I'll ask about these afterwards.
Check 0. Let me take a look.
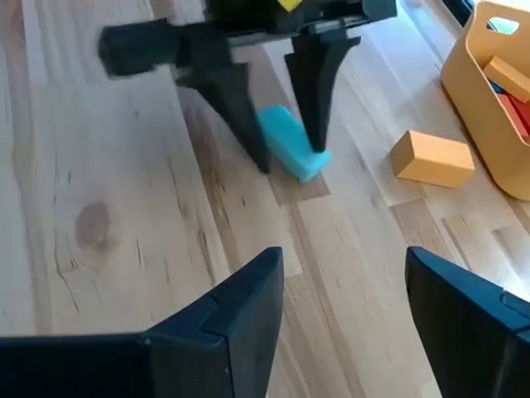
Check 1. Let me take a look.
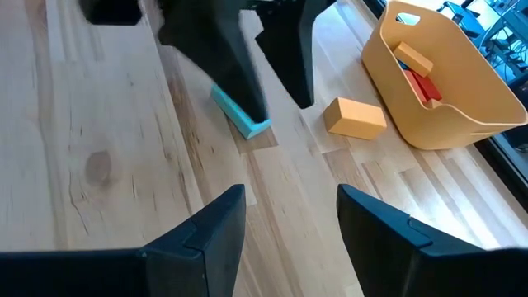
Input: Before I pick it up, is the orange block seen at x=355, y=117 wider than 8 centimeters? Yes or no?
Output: no
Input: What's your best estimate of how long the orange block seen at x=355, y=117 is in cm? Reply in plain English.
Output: The real-world length of the orange block seen at x=355, y=117 comes to approximately 7.0 centimeters.
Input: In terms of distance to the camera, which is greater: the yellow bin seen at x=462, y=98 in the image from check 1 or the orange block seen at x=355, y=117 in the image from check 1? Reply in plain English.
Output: Comparing the yellow bin seen at x=462, y=98 in the image from check 1 with the orange block seen at x=355, y=117 in the image from check 1, the object at greater depth is the yellow bin.
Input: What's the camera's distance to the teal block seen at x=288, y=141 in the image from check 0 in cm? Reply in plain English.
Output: The camera is separated from the teal block seen at x=288, y=141 in the image from check 0 by 25.4 centimeters.
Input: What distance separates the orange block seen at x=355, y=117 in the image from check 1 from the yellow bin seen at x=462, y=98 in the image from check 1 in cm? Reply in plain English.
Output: The straight-line distance between the orange block seen at x=355, y=117 in the image from check 1 and the yellow bin seen at x=462, y=98 in the image from check 1 is 21.3 centimeters.
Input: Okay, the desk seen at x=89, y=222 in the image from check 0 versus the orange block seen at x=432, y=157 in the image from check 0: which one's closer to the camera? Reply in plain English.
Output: In the depth comparison of the desk seen at x=89, y=222 in the image from check 0 and the orange block seen at x=432, y=157 in the image from check 0, the closer one is the desk.
